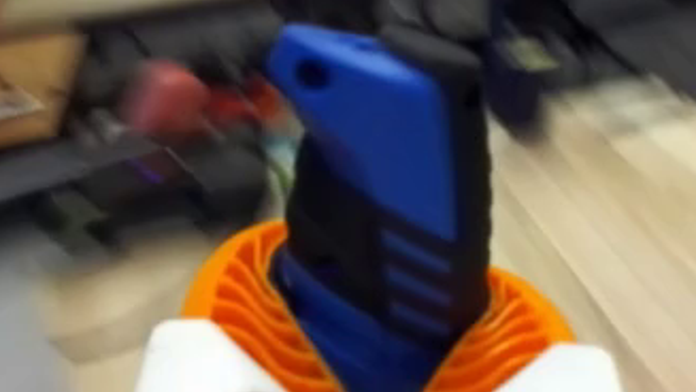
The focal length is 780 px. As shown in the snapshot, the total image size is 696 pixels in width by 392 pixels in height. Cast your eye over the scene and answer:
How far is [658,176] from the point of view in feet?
2.137

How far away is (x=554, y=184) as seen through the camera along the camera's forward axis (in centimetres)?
66.5

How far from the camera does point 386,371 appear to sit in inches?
5.86

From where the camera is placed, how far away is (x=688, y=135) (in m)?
0.692

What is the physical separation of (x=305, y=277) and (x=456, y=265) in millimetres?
31

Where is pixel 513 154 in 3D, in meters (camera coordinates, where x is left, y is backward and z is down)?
(-0.152, -0.709, -0.038)

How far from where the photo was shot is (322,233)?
0.148m

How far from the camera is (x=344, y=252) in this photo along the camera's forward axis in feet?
0.482

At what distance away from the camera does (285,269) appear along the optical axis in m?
0.155

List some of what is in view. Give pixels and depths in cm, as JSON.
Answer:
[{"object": "blue screwdriver", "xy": [388, 195], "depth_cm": 14.0}]

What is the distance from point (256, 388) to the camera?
11.8cm

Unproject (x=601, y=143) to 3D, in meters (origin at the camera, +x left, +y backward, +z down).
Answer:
(-0.229, -0.701, -0.047)
